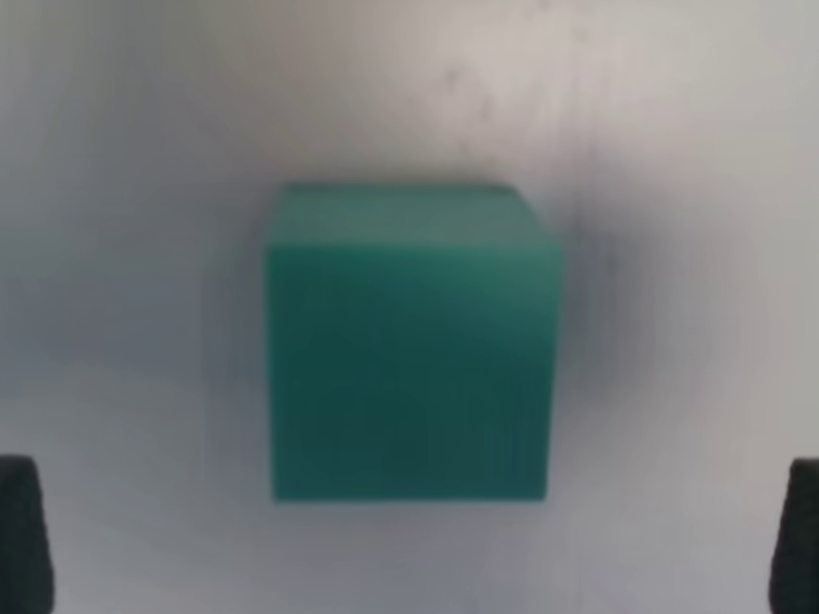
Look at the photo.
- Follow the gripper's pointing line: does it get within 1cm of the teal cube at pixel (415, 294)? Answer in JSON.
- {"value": false}
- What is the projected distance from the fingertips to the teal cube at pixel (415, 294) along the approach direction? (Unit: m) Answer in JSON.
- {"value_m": 0.015}
